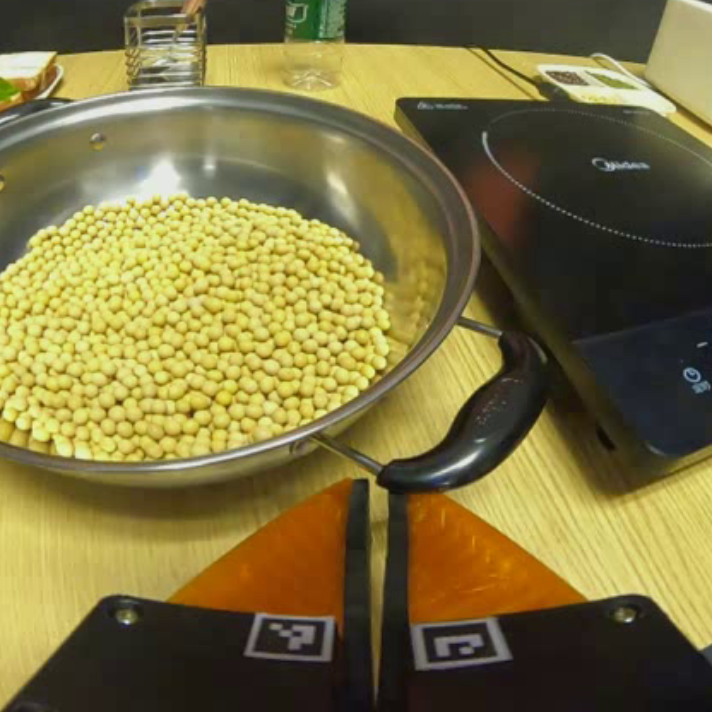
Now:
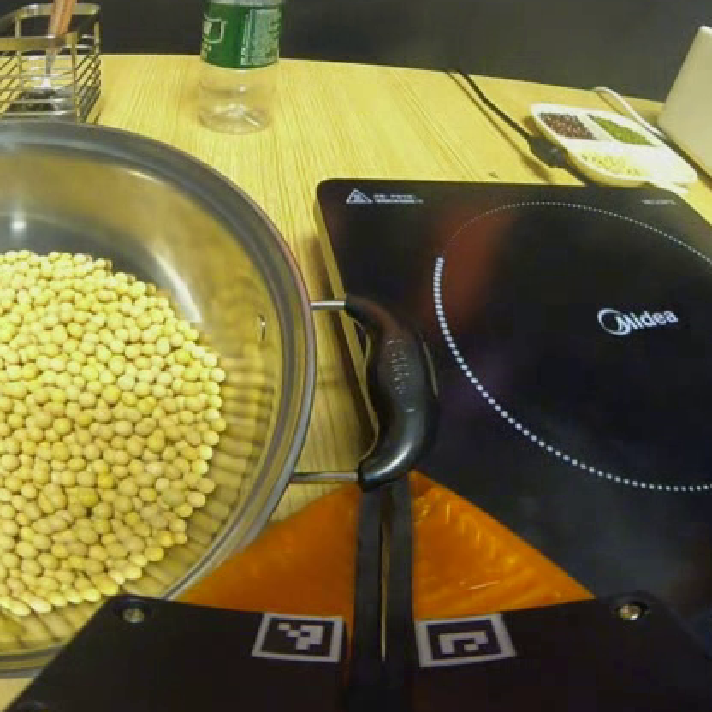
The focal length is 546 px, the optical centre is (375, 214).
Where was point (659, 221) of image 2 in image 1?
[635, 123]
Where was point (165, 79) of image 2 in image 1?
[247, 58]
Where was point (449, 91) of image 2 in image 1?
[470, 60]
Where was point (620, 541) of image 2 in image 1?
[622, 260]
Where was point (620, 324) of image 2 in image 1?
[607, 166]
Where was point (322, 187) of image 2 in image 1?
[399, 104]
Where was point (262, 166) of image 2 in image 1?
hidden
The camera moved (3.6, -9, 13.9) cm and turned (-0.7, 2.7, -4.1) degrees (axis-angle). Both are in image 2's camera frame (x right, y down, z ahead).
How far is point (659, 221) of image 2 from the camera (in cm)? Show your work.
Same point in image 1: (635, 123)
Lens distortion: too large to triangulate
Depth ≈ 32.8 cm
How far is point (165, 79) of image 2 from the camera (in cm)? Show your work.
Same point in image 1: (247, 58)
Lens distortion: too large to triangulate
Depth ≈ 52.3 cm
